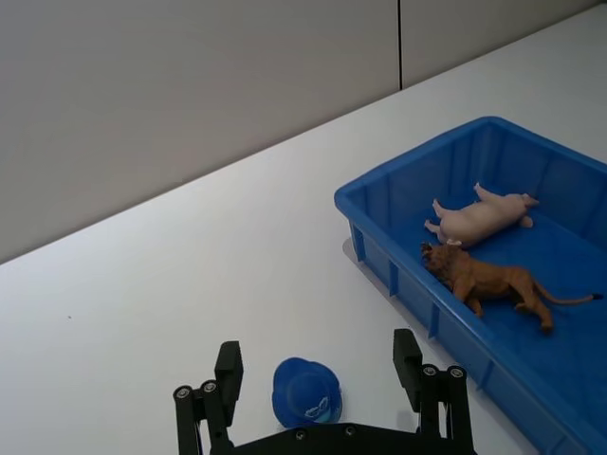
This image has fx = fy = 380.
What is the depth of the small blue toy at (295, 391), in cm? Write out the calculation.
Actual span ≈ 4.3 cm
Opposite edges: (272, 395), (339, 386)
Span in pixels = sqrt((339 - 272)^2 + (395 - 386)^2) = 68 px
Distance from the camera = focal length * actual span / span in pixels = 380 * 4.3 / 68 = 24.0 cm
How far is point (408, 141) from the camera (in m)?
0.46
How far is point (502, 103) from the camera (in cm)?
48.6
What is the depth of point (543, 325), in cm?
25.4
